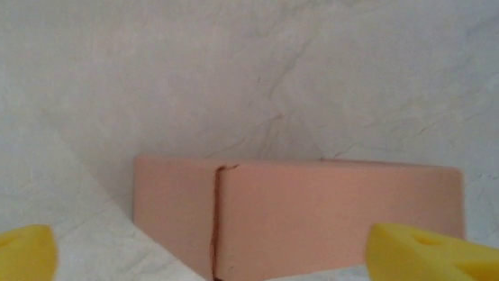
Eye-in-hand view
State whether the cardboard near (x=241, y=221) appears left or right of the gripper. right
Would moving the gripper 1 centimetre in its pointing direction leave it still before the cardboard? yes
